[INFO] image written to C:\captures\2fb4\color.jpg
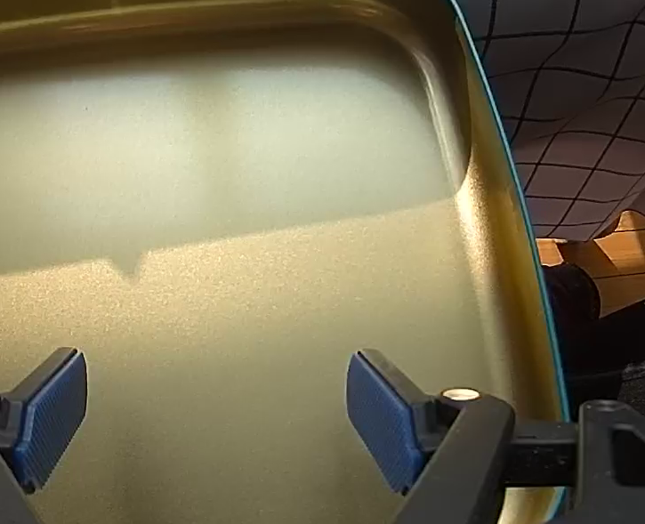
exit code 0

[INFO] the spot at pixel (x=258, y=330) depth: 19.0 centimetres.
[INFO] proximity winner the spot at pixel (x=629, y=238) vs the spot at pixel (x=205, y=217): The spot at pixel (x=205, y=217).
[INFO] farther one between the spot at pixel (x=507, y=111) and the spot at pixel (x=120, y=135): The spot at pixel (x=507, y=111).
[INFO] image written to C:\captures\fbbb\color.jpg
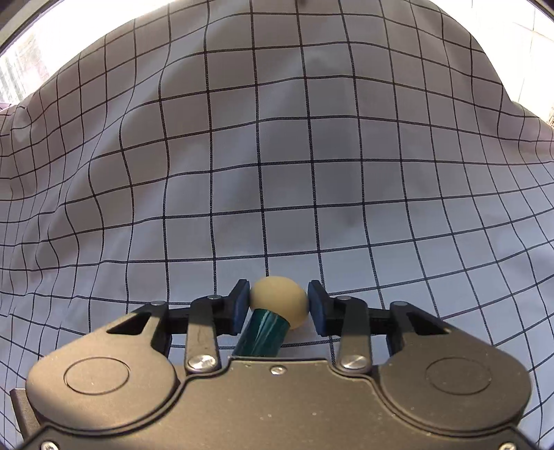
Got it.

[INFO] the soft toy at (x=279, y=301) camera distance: 11.9 centimetres.
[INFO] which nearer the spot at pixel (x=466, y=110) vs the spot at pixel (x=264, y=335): The spot at pixel (x=264, y=335).
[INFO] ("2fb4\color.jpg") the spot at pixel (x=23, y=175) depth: 20.1 centimetres.
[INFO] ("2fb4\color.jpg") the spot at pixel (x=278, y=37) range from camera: 22.5 centimetres.
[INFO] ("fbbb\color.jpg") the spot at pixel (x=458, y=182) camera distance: 20.7 centimetres.
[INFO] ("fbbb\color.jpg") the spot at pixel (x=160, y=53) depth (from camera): 19.1 centimetres.
